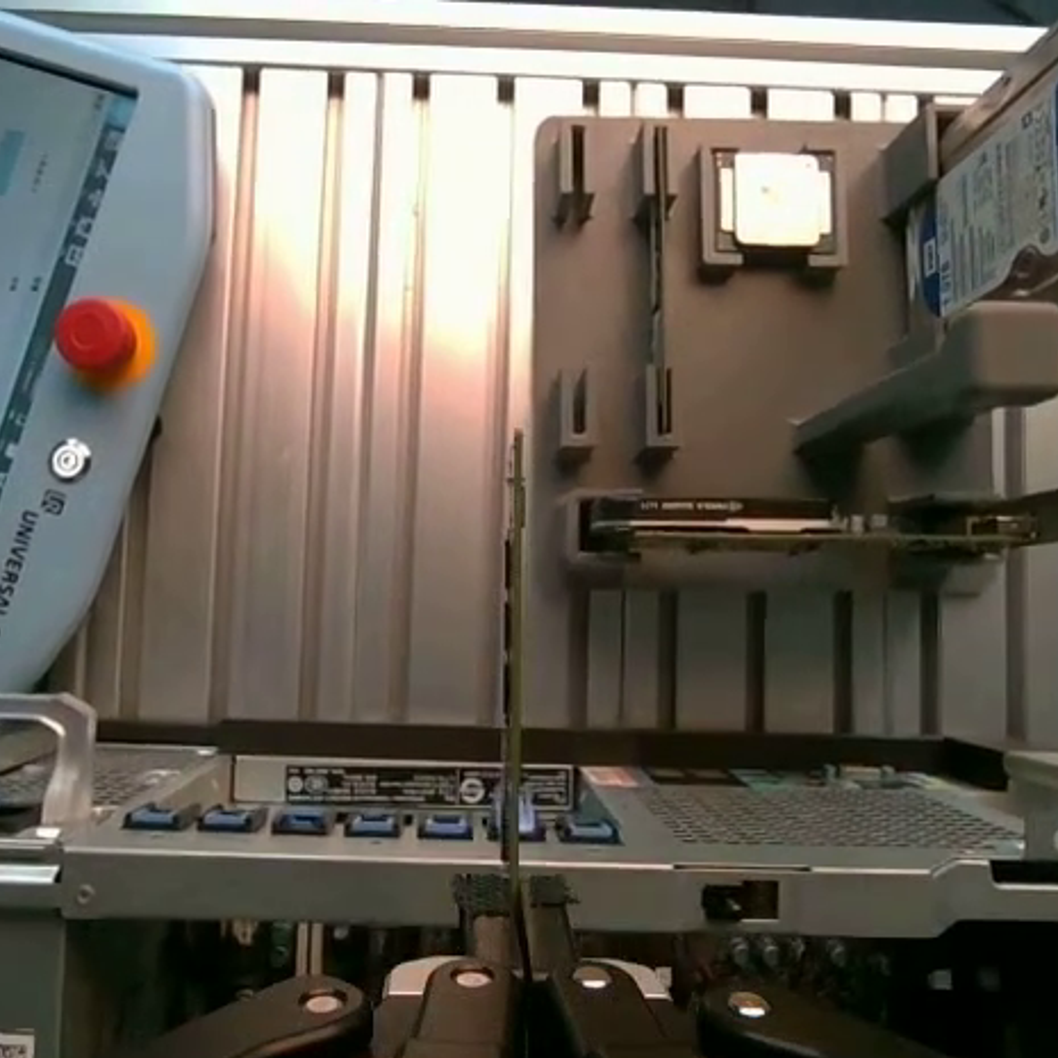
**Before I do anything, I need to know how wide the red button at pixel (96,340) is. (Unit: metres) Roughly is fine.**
It measures about 0.03m.

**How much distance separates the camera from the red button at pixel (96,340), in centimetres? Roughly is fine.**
Depth: 35cm.

